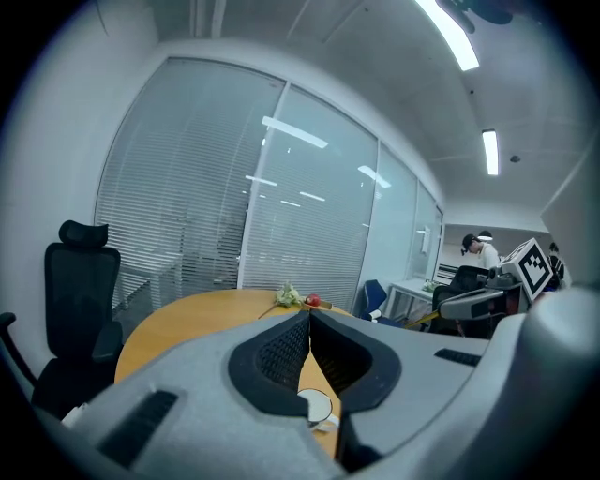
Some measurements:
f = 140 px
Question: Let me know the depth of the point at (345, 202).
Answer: 1140 millimeters.

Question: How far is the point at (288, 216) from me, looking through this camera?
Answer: 942 millimeters.

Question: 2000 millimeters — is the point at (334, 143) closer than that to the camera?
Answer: Yes.

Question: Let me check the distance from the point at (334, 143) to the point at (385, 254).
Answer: 1263 millimeters.

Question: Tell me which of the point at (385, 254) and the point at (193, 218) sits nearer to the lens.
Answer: The point at (193, 218).

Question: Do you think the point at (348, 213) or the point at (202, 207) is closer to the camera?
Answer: The point at (202, 207).

